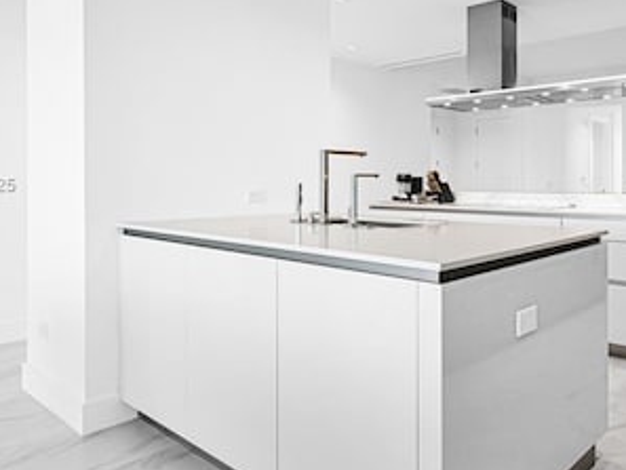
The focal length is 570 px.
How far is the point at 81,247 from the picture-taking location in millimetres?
2799

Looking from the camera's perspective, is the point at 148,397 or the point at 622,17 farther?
the point at 622,17

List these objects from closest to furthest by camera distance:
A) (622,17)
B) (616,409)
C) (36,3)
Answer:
(616,409)
(36,3)
(622,17)

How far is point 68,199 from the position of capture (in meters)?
2.89

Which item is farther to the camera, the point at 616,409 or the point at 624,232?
the point at 624,232

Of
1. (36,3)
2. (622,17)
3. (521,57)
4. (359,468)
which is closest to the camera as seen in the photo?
(359,468)

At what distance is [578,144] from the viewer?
27.6 feet

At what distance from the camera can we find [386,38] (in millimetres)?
5871

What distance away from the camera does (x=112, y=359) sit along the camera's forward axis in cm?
287

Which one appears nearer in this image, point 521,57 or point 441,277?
point 441,277

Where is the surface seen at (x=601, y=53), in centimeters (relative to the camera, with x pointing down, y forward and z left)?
(-227, 640, -362)

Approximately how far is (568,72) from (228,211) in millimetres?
6671

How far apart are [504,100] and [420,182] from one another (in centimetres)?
145

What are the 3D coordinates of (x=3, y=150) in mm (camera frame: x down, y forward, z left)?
(-605, 4321, 2050)

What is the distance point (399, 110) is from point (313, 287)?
22.5 ft

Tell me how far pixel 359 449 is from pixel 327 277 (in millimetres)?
465

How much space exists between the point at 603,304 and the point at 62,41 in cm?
268

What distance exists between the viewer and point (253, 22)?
10.5 ft

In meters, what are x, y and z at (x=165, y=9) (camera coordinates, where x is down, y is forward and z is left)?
(-1.12, 2.88, 0.69)

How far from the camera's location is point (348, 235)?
6.61ft

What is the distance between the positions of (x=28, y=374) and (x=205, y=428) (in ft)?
5.01

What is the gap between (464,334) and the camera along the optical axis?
4.53 ft

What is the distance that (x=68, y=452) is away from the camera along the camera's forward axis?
2.62 metres
